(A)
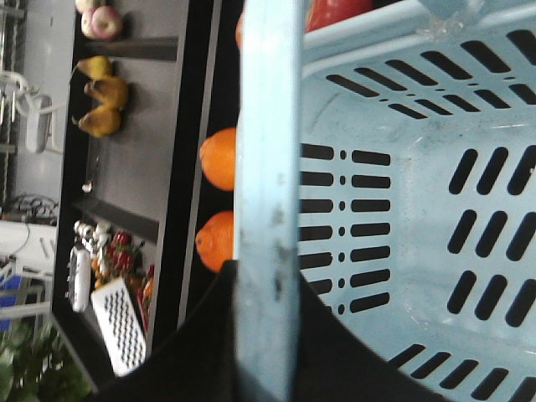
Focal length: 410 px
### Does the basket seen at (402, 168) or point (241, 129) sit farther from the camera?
The basket seen at (402, 168), I'd say.

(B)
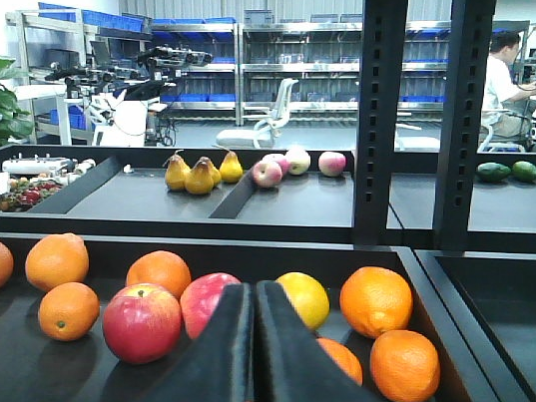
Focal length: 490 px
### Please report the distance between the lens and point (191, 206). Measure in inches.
Depth: 47.4 inches.

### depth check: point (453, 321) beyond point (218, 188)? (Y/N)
N

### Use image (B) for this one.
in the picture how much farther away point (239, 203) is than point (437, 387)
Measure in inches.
26.1 inches farther.

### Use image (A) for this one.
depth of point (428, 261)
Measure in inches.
It's 12.2 inches away.

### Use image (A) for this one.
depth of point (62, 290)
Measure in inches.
Approximately 50.9 inches.

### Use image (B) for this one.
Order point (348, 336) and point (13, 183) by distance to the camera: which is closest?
Point (348, 336) is the nearer one.

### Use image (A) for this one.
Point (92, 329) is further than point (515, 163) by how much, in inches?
35.9 inches behind.

